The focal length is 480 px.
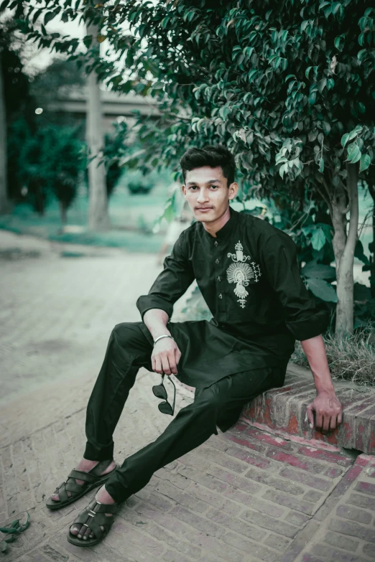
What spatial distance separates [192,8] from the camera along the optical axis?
292cm

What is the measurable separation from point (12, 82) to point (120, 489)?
1796cm

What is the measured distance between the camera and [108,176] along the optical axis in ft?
53.8

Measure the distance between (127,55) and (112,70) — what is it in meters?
0.40

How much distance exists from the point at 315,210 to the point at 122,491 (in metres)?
2.37

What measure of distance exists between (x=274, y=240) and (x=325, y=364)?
2.20ft

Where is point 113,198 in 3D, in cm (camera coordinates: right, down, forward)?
(-294, -330, 1938)

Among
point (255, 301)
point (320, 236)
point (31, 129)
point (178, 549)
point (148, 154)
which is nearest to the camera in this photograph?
point (178, 549)

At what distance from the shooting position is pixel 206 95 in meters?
3.04

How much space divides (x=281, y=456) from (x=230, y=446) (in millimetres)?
306

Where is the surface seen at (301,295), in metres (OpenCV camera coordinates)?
(0.57, 0.07, 2.42)

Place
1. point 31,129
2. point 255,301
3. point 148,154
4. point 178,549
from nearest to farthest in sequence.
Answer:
point 178,549
point 255,301
point 148,154
point 31,129

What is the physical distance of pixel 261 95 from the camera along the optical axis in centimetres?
295

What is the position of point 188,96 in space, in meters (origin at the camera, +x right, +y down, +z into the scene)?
(0.01, -1.35, 3.55)

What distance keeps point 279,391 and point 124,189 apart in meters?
18.4

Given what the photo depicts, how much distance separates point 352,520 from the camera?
83.4 inches

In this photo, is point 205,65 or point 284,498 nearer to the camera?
point 284,498

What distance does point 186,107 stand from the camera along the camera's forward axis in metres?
3.88

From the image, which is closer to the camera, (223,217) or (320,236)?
(223,217)

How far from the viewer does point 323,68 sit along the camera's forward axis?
2668mm

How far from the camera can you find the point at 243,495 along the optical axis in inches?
95.6

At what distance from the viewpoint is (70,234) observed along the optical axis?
14773mm

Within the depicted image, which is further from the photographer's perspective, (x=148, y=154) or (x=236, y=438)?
(x=148, y=154)
